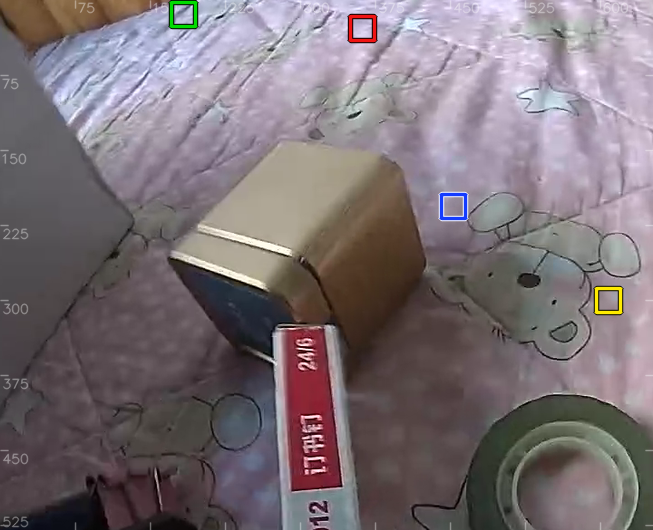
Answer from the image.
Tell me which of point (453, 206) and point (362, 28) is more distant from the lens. point (362, 28)
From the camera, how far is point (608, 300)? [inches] about 5.8 inches
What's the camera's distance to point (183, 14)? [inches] about 19.3 inches
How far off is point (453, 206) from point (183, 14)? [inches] about 16.3 inches
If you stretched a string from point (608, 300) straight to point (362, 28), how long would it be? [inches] about 9.8 inches
